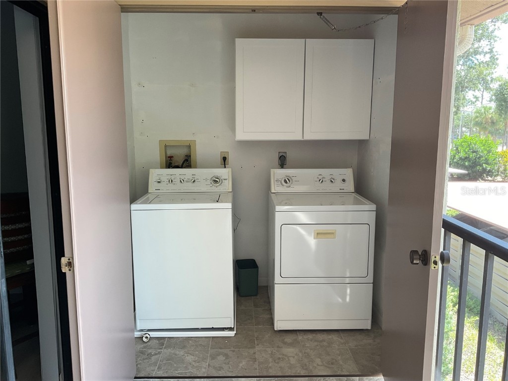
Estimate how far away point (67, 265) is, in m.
1.623
